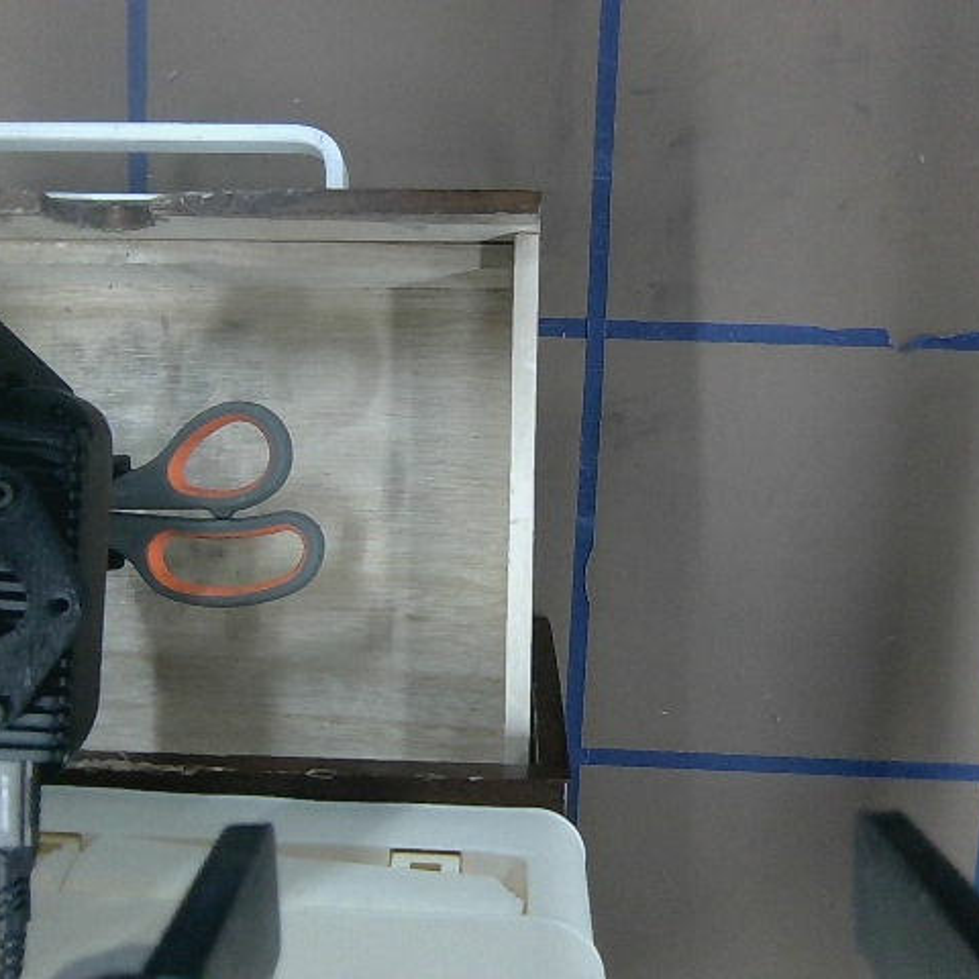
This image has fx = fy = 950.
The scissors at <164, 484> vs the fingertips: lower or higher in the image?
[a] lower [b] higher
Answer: [b]
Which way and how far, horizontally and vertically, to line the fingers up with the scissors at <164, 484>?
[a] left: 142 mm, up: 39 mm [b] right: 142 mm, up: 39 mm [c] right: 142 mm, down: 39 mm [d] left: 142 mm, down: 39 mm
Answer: [a]
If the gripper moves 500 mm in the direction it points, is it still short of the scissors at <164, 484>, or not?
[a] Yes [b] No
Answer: [b]
